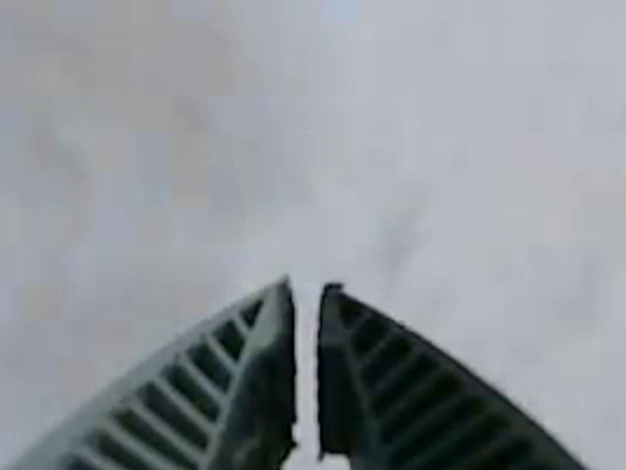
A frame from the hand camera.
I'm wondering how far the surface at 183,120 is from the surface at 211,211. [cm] Roughly 1.3 centimetres.
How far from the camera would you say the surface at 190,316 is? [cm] Roughly 14.7 centimetres.
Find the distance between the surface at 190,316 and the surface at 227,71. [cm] Roughly 3.4 centimetres.
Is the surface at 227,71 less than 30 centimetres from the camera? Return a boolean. True
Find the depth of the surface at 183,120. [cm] Roughly 14.2 centimetres.
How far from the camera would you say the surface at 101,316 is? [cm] Roughly 14.7 centimetres.
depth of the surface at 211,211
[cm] Roughly 14.4 centimetres.
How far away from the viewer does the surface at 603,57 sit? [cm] Roughly 14.0 centimetres.
